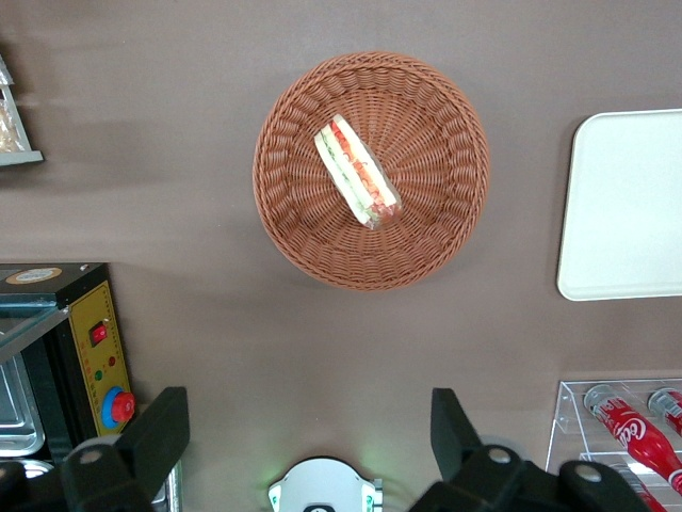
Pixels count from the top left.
Operator: From the wrist cam's point of view, where is the basket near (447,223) relative to the gripper's aim, horizontally and vertically? Round it. Don't use digits.
Robot: right six inches, up one inch
Operator: remaining end effector advance to the basket? Round it. Don't use digits.
Robot: sixteen inches
